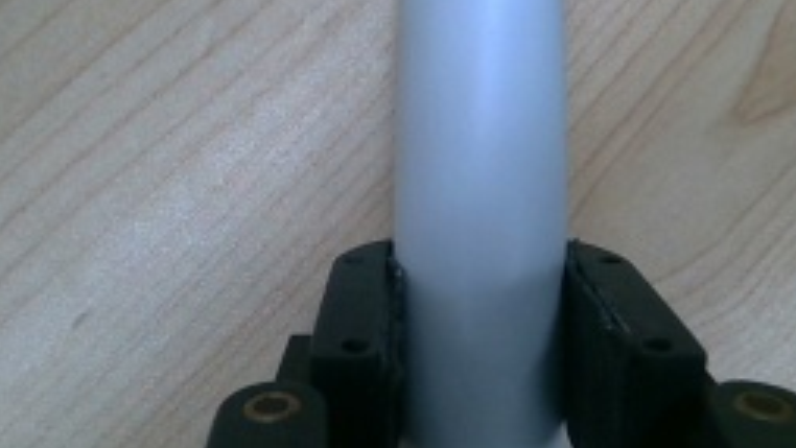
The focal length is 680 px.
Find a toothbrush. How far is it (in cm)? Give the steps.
Position in the image: (481, 139)
Opposite edges: (402, 260), (562, 260)
Apparent span = 562 - 402 = 160 px
True span ≈ 2.1 cm
Distance from the camera = focal length · true span / apparent span = 680 · 2.1 / 160 = 8.9 cm
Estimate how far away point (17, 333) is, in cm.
10.8
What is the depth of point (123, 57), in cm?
10.7
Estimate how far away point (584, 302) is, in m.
0.086
